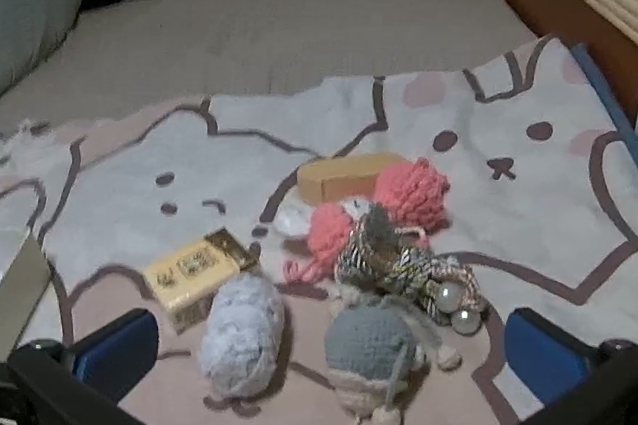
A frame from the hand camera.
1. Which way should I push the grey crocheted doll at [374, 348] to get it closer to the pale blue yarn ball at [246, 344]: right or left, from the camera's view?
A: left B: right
A: left
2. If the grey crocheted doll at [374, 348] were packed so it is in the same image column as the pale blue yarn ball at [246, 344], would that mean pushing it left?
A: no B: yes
B: yes
